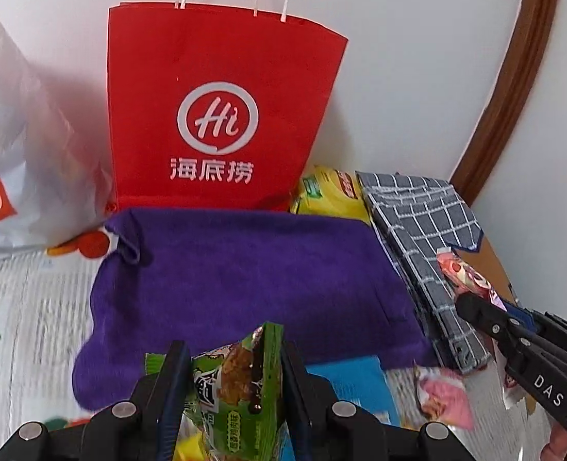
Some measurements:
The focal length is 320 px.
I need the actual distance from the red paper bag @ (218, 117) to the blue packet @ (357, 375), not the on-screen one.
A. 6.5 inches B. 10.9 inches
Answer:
B. 10.9 inches
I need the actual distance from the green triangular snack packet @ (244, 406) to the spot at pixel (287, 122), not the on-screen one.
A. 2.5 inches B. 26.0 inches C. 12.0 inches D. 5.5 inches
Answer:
C. 12.0 inches
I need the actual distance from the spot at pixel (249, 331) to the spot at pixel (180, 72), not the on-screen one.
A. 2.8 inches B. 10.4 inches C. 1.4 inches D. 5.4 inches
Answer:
B. 10.4 inches
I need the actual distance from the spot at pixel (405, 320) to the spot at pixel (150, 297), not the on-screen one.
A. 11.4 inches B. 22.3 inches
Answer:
A. 11.4 inches
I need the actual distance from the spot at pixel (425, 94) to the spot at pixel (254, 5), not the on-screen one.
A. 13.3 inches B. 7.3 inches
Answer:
A. 13.3 inches
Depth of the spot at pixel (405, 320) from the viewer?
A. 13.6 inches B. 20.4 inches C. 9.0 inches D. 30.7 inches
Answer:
A. 13.6 inches
